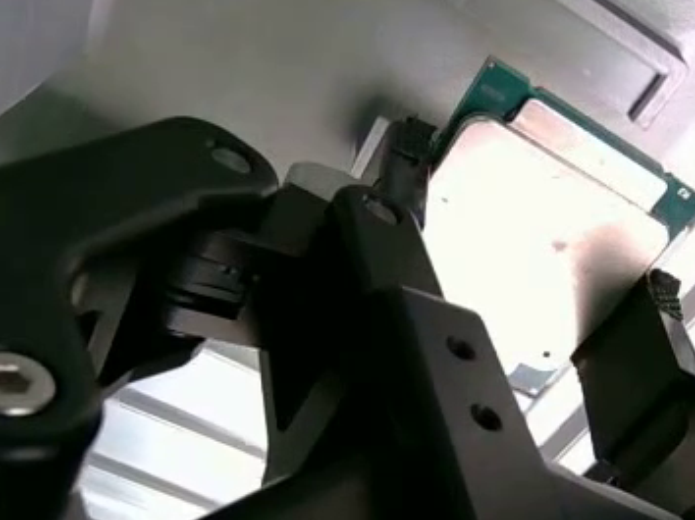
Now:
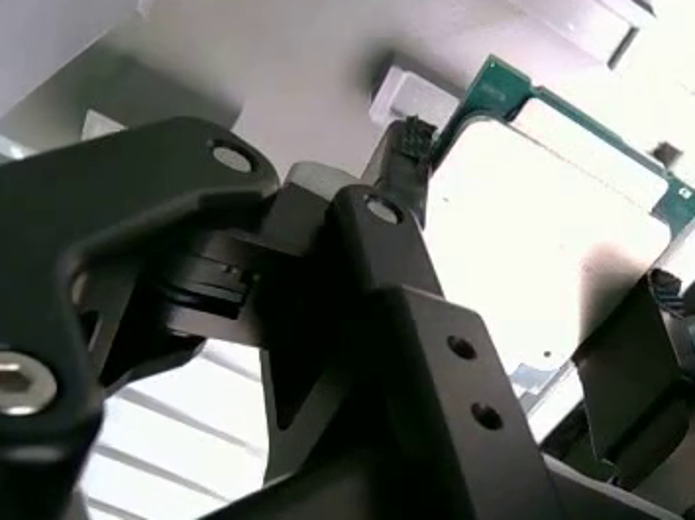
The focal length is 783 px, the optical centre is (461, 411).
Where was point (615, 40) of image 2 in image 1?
[637, 88]
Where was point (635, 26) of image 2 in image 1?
[660, 72]
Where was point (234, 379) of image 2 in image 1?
[208, 447]
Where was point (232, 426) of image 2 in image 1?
[207, 495]
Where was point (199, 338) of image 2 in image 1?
on the gripper
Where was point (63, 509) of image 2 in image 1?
on the gripper
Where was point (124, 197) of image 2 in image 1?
on the gripper
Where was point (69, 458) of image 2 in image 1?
on the gripper
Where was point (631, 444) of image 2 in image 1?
on the gripper
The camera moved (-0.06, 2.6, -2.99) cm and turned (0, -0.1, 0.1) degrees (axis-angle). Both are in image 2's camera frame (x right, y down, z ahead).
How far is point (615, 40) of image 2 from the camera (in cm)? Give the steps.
Same point in image 1: (637, 88)
Lens distortion: small
Without the rotation = (637, 88) rotated by (0, 0.1, -0.1) degrees = (638, 88)
Shift in y = 88 - 40 = 48 px
Pixels from centre = 88 - 411 = -323 px
Depth = (focal length × move down - pixels from centre × move ahead) / shift = (783 × 2.6 - (-323) × (-2.99)) / 48 = (2035.8 - 965.77) / 48 = 1070.03 / 48 = 22.3 cm
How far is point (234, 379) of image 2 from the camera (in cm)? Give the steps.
Same point in image 1: (208, 447)
Lens distortion: small
Without the rotation = (208, 447) rotated by (0, 0.1, -0.1) degrees = (210, 447)
Shift in y = 447 - 379 = 68 px
Pixels from centre = 447 - 411 = 36 px
Depth = (focal length × move down - pixels from centre × move ahead) / shift = (783 × 2.6 - 36 × (-2.99)) / 68 = (2035.8 - (-107.64)) / 68 = 2143.44 / 68 = 31.5 cm
